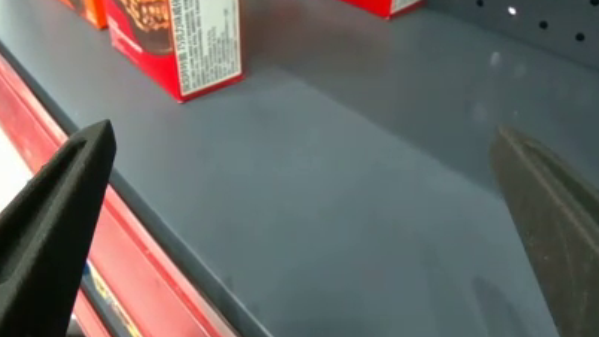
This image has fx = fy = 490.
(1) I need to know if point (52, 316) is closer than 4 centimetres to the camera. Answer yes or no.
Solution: No
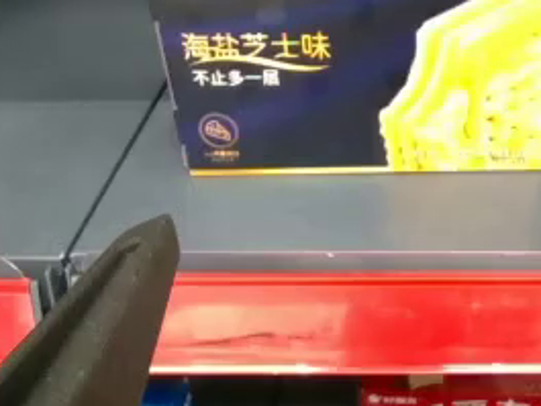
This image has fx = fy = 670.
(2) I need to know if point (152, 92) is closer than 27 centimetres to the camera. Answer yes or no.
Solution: No
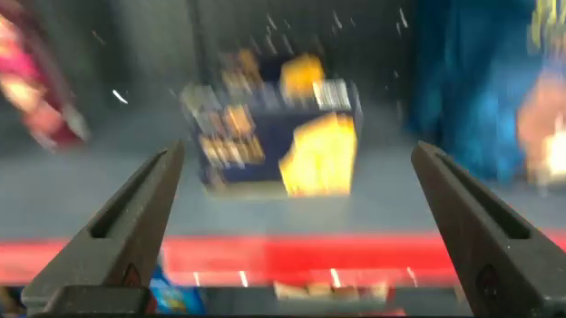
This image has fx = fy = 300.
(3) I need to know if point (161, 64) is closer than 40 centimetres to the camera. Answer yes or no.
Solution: No
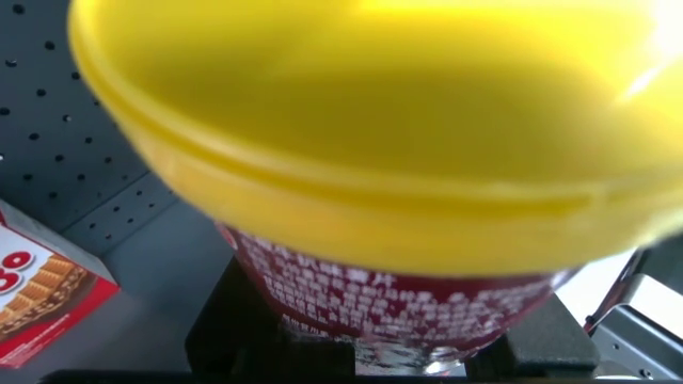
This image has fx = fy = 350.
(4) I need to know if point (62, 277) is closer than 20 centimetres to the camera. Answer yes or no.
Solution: No
